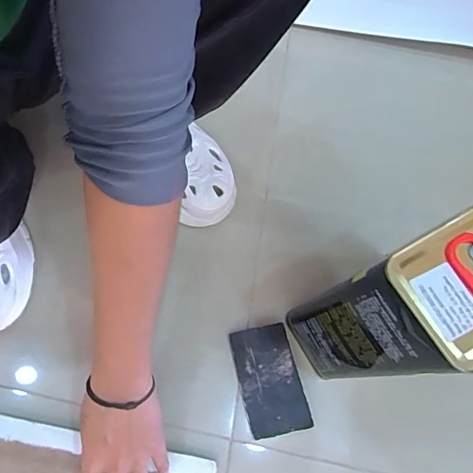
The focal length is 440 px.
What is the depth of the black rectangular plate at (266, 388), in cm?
49.0
